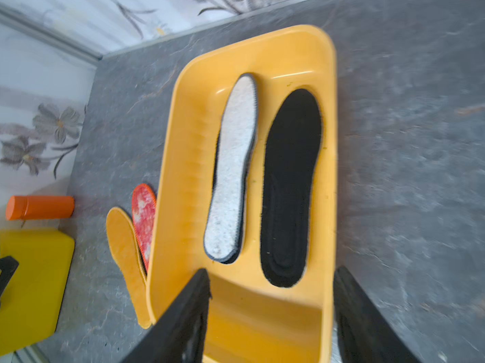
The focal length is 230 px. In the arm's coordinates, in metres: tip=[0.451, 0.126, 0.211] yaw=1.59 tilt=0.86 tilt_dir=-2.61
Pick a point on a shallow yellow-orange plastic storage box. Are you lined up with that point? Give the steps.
Shallow yellow-orange plastic storage box: pixel (268, 323)
Spot straight below the gripper: (354, 242)
Error right in the picture ≈ -0.109 m
Error up in the picture ≈ -0.095 m
Picture right, in the arm's axes = (cos(yaw), sin(yaw)) = (cos(1.59), sin(1.59)) = (-0.019, 1.000)
Picture up, in the arm's axes = (-sin(yaw), cos(yaw)) = (-1.000, -0.019)
Move = error right × picture right + error up × picture up = -0.109 × (-0.019, 1.000) + (-0.095) × (-1.000, -0.019) = (0.097, -0.107) m
New position = tip + move = (0.451, 0.126) + (0.097, -0.107) = (0.548, 0.019) m
Distance to move = √(0.097² + (-0.107)²) = 0.144 m
Lined up (within 0.02 m)? 0.144 ≥ 0.02, so no
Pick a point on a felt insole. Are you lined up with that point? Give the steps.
Felt insole: pixel (295, 133)
Spot straight below the gripper: (354, 242)
Error right in the picture ≈ -0.062 m
Error up in the picture ≈ 0.126 m
Picture right, in the arm's axes = (cos(yaw), sin(yaw)) = (cos(1.59), sin(1.59)) = (-0.019, 1.000)
Picture up, in the arm's axes = (-sin(yaw), cos(yaw)) = (-1.000, -0.019)
Move = error right × picture right + error up × picture up = -0.062 × (-0.019, 1.000) + 0.126 × (-1.000, -0.019) = (-0.125, -0.064) m
New position = tip + move = (0.451, 0.126) + (-0.125, -0.064) = (0.326, 0.062) m
Distance to move = √((-0.125)² + (-0.064)²) = 0.140 m
Lined up (within 0.02 m)? 0.140 ≥ 0.02, so no
